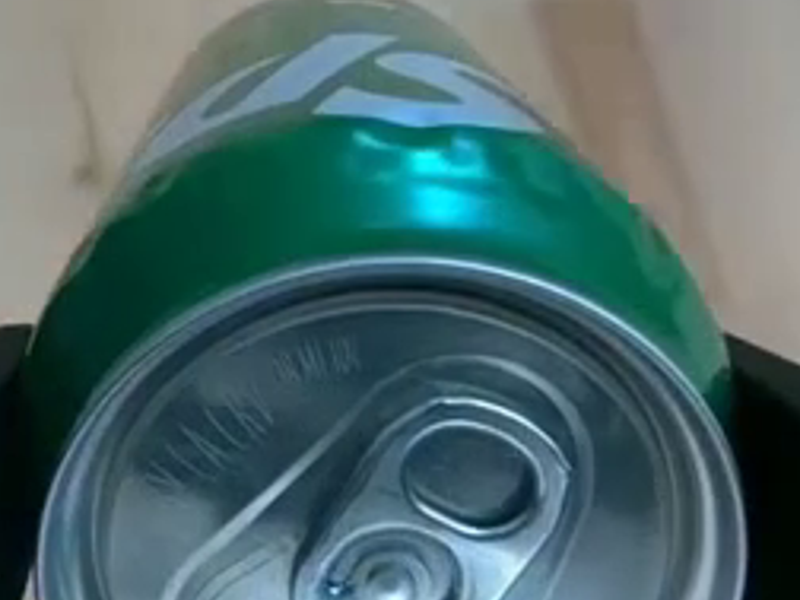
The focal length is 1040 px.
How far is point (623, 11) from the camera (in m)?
0.269
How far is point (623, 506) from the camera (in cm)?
8.5
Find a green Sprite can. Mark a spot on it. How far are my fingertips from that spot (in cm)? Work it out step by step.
Where the fingertips would meet: pixel (393, 393), depth ≈ 10.9 cm
Green Sprite can: pixel (392, 284), depth ≈ 7.9 cm
Forward = object depth - fingertip depth = 7.9 - 10.9 = -3.0 cm
Right of the fingertips ≈ -0.3 cm
Down from the fingertips ≈ -1.3 cm
Distance = √(forward² + right² + down²) = √((-3.0)² + (-0.3)² + (-1.3)²) = 3.3 cm
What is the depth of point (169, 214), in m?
0.087
